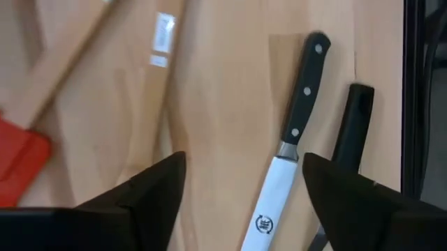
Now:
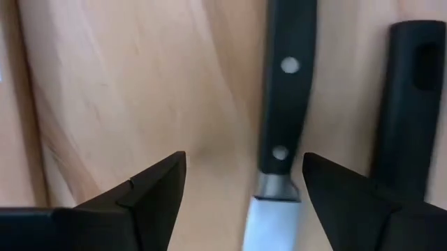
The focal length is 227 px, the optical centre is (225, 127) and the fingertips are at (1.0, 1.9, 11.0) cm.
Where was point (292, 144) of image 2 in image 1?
[301, 129]
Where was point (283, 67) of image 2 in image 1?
[304, 91]
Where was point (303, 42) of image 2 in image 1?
[314, 81]
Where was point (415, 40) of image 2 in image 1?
[360, 92]
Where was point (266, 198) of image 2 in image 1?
[281, 156]
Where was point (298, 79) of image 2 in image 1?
[308, 100]
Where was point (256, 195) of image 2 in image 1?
[276, 155]
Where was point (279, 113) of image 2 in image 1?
[298, 112]
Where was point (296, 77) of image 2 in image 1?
[308, 97]
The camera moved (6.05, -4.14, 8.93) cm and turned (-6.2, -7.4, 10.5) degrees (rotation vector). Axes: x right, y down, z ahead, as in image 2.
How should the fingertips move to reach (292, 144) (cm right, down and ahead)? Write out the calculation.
In image 1: (301, 129)
Lens distortion: small
Corrected for the turn = (301, 129) rotated by (6.2, 7.4, -10.5) degrees = (333, 86)
Disparity in y = 86 − 144 = -58 px
Pixels from centre = 86 − 127 = -41 px
Depth = (focal length × move down − pixels from centre × move ahead) ÷ disparity = (227 × (-4.14) − (-41) × 8.93) ÷ (-58) = (-939.78 − (-366.13)) ÷ (-58) = -573.65 ÷ (-58) = 9.9 cm
Right of the camera = (x − centre x) × depth ÷ focal length = (292 − 225) × 9.9 ÷ 227 = 2.9 cm
Down from the camera = (y − centre y) × depth ÷ focal length = (144 − 127) × 9.9 ÷ 227 = 0.7 cm
Offset = (right, down, depth) − fingertips = (2.9, 0.7, 9.9) − (1.0, 1.9, 11.0) = (1.9, -1.2, -1.1) cm
Between the fingers? maybe
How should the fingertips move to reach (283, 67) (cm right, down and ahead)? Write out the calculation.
In image 1: (304, 91)
Lens distortion: small
Corrected for the turn = (304, 91) rotated by (6.2, 7.4, -10.5) degrees = (330, 45)
Disparity in x = 330 − 283 = 47 px
Pixels from centre = 330 − 225 = 105 px
Depth = (focal length × move right − pixels from centre × move ahead) ÷ disparity = (227 × 6.05 − 105 × 8.93) ÷ 47 = (1373.35 − 937.65) ÷ 47 = 435.7 ÷ 47 = 9.3 cm
Right of the camera = (x − centre x) × depth ÷ focal length = (283 − 225) × 9.3 ÷ 227 = 2.4 cm
Down from the camera = (y − centre y) × depth ÷ focal length = (67 − 127) × 9.3 ÷ 227 = -2.5 cm
Offset = (right, down, depth) − fingertips = (2.4, -2.5, 9.3) − (1.0, 1.9, 11.0) = (1.4, -4.4, -1.7) cm
Between the fingers? no
